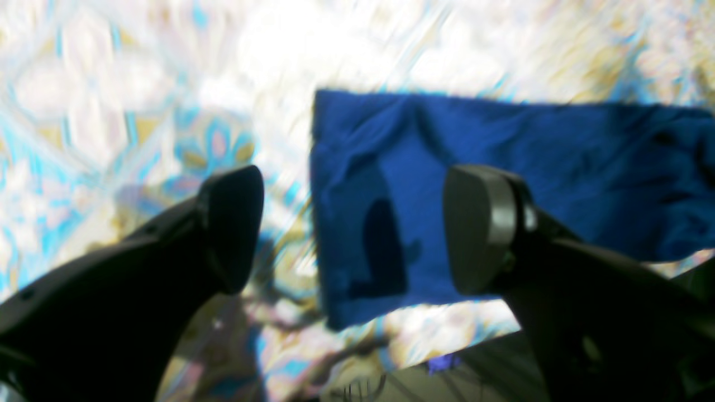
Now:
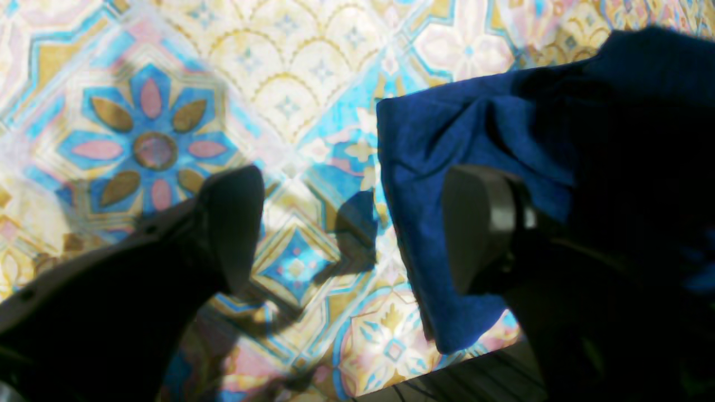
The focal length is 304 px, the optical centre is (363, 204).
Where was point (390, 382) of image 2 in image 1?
[429, 356]
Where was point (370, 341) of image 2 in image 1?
[406, 321]
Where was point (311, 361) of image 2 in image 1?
[359, 338]
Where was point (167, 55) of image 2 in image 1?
[227, 109]
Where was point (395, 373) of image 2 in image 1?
[433, 347]
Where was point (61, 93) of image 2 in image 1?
[160, 147]
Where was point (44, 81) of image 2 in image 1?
[148, 140]
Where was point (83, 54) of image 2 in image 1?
[171, 118]
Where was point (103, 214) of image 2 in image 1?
hidden
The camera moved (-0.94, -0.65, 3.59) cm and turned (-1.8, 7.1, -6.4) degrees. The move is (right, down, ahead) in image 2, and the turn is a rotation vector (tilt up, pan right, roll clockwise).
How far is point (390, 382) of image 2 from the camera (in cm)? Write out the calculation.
Match in image 1: (429, 356)
Lens distortion: small
With the camera's turn undone = (429, 356) rotated by (1.8, -7.1, 6.4) degrees = (374, 346)
Disparity in y = 346 − 382 = -36 px
Pixels from centre = 346 − 204 = 142 px
Depth = (focal length × move down − pixels from centre × move ahead) / disparity = (304 × (-0.65) − 142 × 3.59) / (-36) = (-197.6 − 509.78) / (-36) = -707.38 / (-36) = 19.6 cm
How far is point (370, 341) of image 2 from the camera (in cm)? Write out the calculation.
Match in image 1: (406, 321)
Lens distortion: small
With the camera's turn undone = (406, 321) rotated by (1.8, -7.1, 6.4) degrees = (355, 311)
Disparity in y = 311 − 341 = -30 px
Pixels from centre = 311 − 204 = 107 px
Depth = (focal length × move down − pixels from centre × move ahead) / disparity = (304 × (-0.65) − 107 × 3.59) / (-30) = (-197.6 − 384.13) / (-30) = -581.73 / (-30) = 19.4 cm
